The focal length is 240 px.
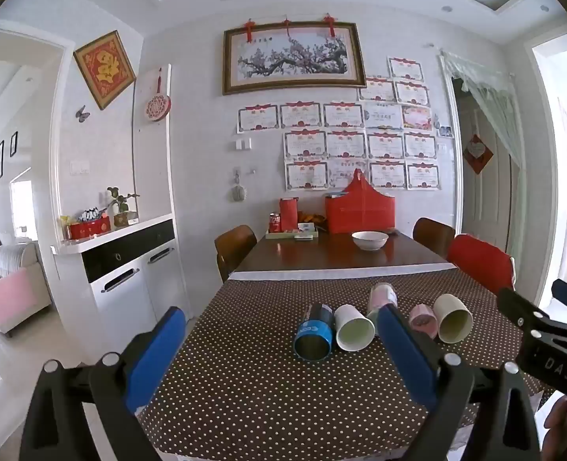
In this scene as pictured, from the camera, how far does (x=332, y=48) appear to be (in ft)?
4.358

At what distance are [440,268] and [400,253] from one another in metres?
0.231

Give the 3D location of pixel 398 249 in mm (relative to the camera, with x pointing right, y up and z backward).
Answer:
(516, -83, -1006)

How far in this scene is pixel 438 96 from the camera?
132.8 centimetres

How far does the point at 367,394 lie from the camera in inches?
11.62

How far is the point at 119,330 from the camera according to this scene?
3.206 feet

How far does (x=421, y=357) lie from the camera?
6.8cm

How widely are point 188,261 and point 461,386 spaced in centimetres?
187.0

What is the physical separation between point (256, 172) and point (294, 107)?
0.512 metres

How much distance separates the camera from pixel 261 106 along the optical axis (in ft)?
4.852

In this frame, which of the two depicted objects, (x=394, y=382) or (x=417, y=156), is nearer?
(x=394, y=382)

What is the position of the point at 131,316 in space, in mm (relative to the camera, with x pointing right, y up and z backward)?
(-844, -473, -1096)

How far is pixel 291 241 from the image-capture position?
4.145 ft

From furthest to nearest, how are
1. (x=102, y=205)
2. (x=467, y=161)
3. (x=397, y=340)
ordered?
(x=467, y=161), (x=102, y=205), (x=397, y=340)

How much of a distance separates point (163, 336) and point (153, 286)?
1514 millimetres

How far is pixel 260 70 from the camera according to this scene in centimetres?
141.0

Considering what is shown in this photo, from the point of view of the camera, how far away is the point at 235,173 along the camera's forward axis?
1.583 meters

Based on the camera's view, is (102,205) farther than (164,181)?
No

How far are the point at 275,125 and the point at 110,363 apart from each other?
1.618 meters

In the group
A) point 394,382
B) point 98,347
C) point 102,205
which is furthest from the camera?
point 102,205

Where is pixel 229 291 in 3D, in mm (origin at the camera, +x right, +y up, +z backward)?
(-162, -182, -697)

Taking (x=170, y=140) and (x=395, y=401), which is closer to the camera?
(x=395, y=401)

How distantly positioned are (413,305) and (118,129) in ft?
6.539
